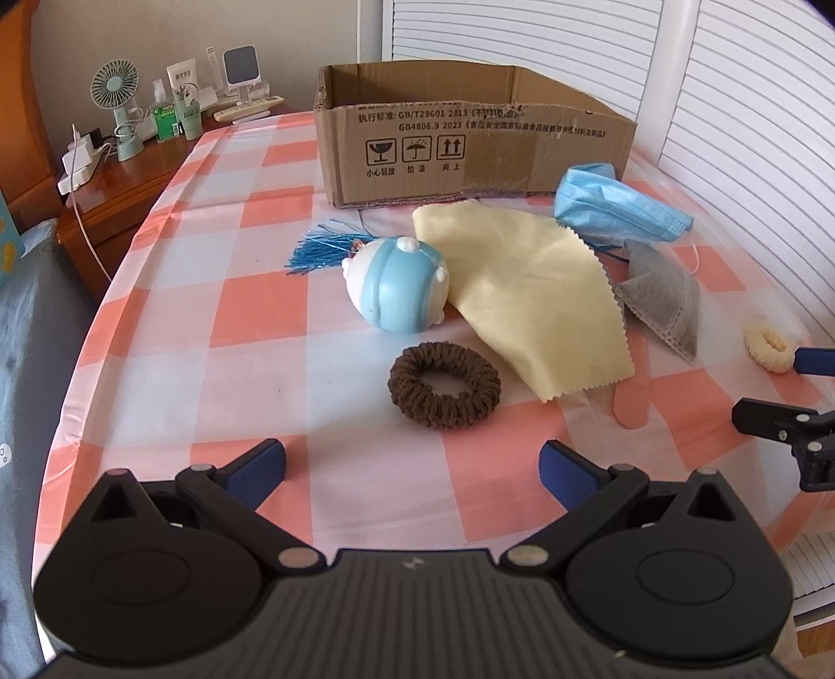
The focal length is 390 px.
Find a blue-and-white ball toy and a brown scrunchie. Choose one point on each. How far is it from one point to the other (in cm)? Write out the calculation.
Blue-and-white ball toy: pixel (397, 289), depth ≈ 16.2 cm
Brown scrunchie: pixel (443, 386), depth ≈ 16.6 cm
Offset in the image plane ≈ 4.6 cm
Depth offset = 16.6 − 16.2 = 0.4 cm
Total distance = √(offset in the image plane² + depth offset²) = √(4.6² + 0.4²) = 4.6 cm
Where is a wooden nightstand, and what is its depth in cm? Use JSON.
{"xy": [120, 183], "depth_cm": 44.8}
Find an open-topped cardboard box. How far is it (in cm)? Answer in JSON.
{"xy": [470, 140], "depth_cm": 23.7}
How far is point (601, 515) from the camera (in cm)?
6.8
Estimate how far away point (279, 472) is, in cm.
13.4
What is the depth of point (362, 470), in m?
0.14
